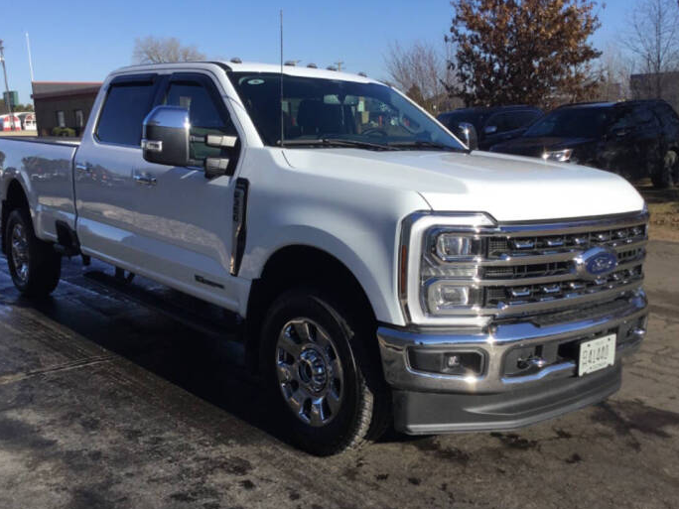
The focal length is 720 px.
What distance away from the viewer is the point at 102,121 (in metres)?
5.96

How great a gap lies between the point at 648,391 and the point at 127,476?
10.8 ft

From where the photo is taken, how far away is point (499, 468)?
12.2ft

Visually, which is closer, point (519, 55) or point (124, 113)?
point (124, 113)

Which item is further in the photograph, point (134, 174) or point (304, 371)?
point (134, 174)

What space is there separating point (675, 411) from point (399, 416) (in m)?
2.04

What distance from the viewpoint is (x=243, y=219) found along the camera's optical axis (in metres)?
4.14

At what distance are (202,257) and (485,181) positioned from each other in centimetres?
200

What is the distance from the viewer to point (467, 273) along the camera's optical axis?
3.21 metres

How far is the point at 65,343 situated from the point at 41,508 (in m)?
2.71

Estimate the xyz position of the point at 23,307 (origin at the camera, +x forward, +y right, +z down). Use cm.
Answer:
(702, -308, 51)

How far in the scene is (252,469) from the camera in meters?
3.67

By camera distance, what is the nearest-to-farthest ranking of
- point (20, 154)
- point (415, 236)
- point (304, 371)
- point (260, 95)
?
point (415, 236) → point (304, 371) → point (260, 95) → point (20, 154)

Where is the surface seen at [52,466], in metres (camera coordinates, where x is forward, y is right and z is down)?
(3.71, -1.48, 1.09)

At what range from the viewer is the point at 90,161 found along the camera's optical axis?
19.0ft

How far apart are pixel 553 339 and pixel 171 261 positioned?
2.66 metres

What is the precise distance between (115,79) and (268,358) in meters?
3.11

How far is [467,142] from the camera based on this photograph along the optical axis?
5.60 metres

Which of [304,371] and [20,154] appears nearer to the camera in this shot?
[304,371]

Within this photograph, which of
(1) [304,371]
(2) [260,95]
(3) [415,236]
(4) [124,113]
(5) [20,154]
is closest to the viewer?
(3) [415,236]

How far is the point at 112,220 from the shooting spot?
5572 millimetres

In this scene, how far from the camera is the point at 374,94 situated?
5260mm

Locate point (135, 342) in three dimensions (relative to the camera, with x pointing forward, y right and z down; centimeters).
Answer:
(590, -167, 72)
